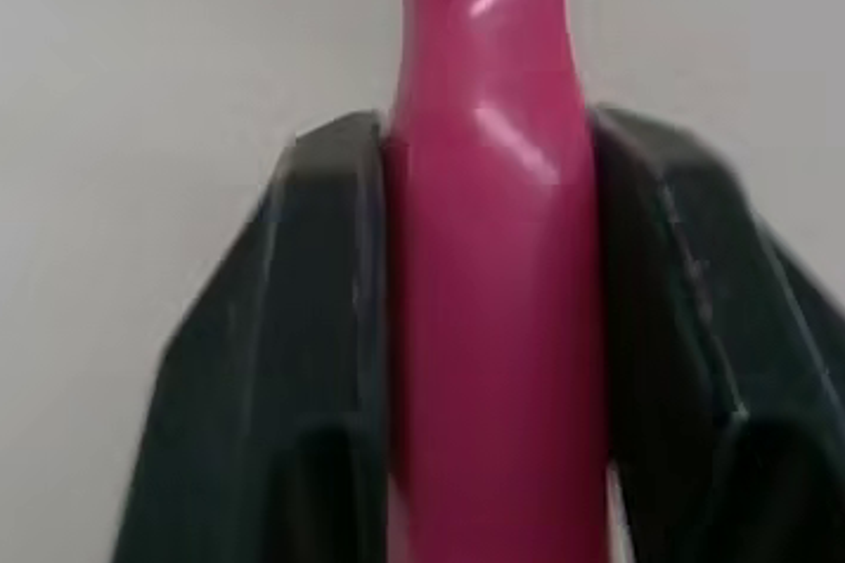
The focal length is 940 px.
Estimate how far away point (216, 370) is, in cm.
6.1
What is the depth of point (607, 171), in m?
0.081
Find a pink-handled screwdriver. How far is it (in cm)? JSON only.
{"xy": [498, 457], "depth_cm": 7.4}
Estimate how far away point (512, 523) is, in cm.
7.3
